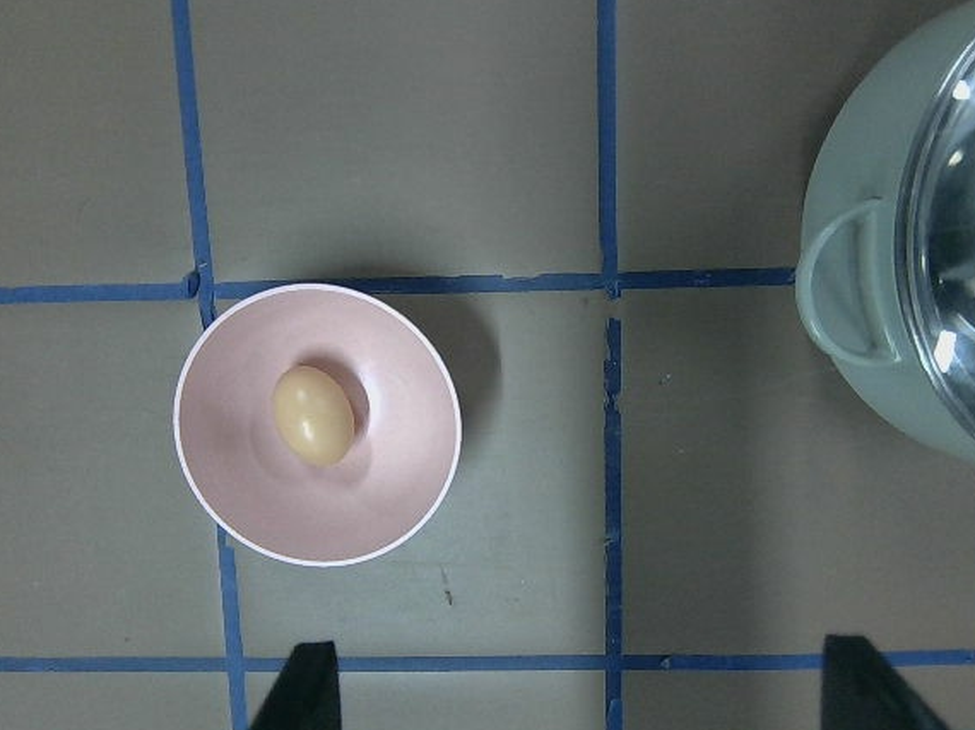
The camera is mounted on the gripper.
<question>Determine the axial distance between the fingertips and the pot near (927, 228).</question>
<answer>176 millimeters.</answer>
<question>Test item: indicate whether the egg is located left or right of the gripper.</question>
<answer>Left.</answer>
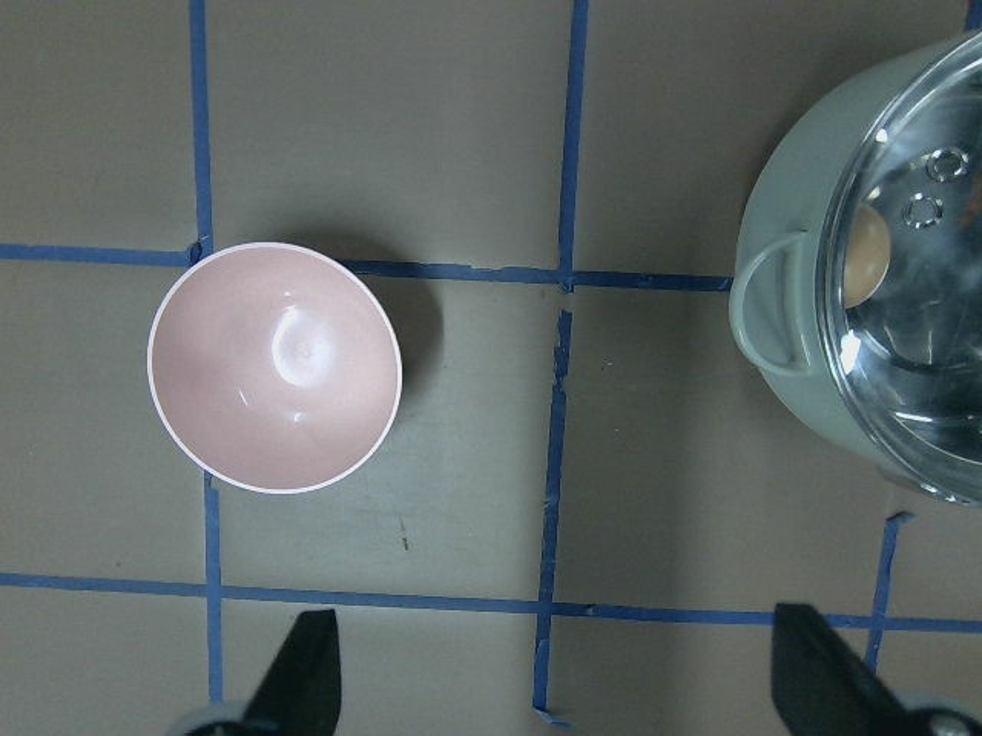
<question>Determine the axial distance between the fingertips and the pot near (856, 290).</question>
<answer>246 millimeters.</answer>
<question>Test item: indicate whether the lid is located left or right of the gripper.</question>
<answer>Right.</answer>
